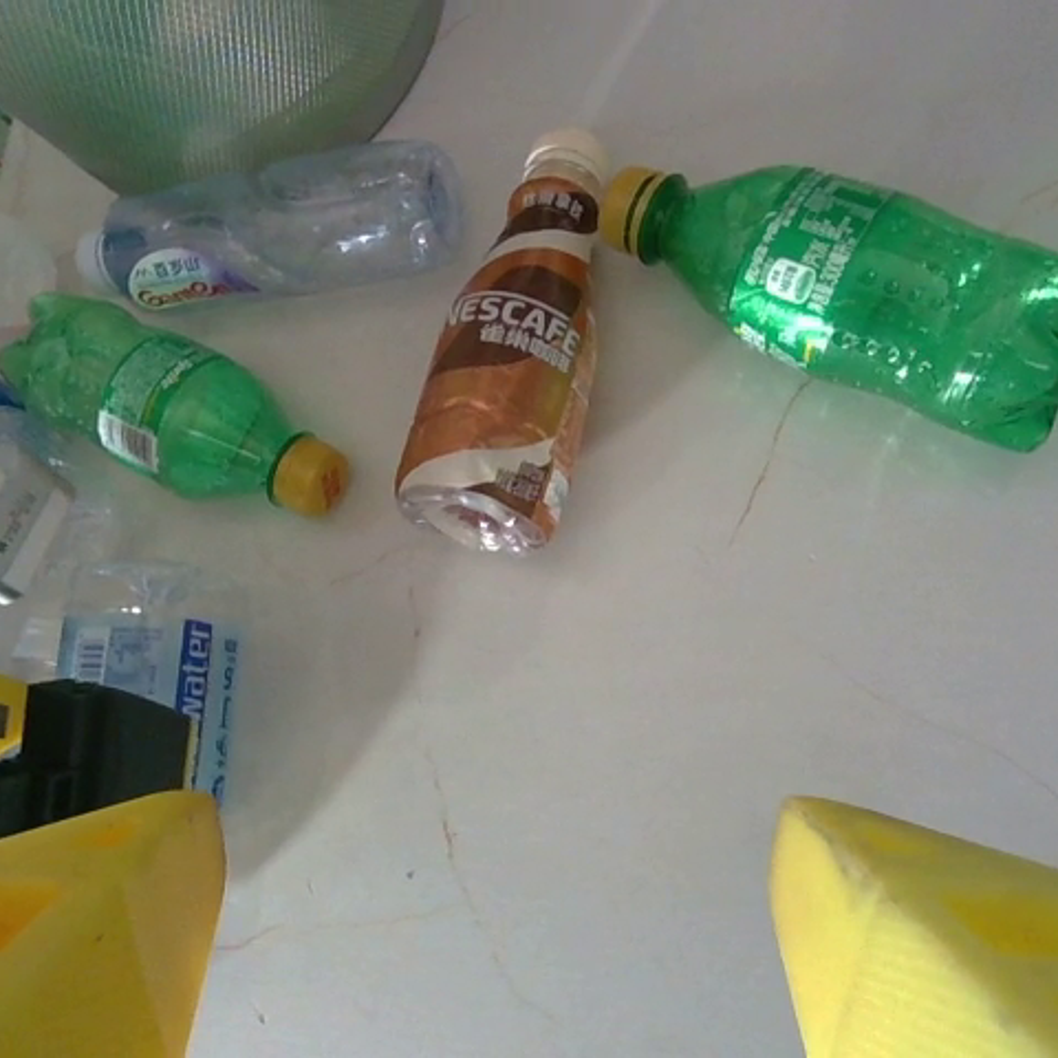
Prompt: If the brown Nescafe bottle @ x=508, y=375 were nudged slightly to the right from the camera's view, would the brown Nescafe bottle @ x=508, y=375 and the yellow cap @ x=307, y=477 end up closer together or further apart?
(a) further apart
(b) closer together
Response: a

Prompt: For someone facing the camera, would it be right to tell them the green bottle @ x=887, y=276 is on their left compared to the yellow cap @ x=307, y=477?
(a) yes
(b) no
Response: a

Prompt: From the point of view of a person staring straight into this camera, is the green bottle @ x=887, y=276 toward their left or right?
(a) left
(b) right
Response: a

